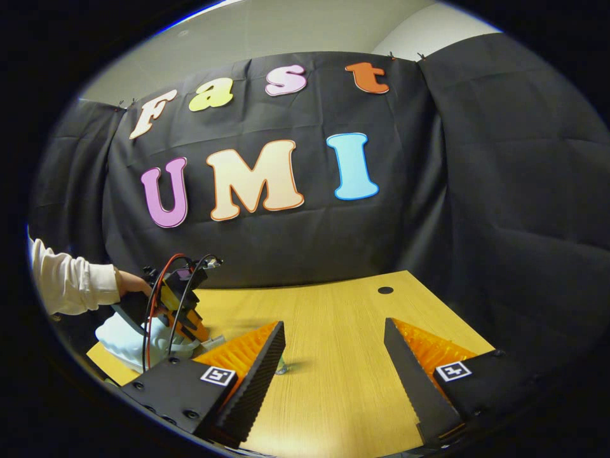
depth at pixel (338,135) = 77.6 cm.
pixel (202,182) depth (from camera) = 77.1 cm.
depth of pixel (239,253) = 81.1 cm.
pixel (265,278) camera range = 83.2 cm.
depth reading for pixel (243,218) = 78.3 cm.
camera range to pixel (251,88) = 75.9 cm.
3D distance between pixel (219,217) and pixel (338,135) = 61.6 cm.
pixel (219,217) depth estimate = 78.2 cm.
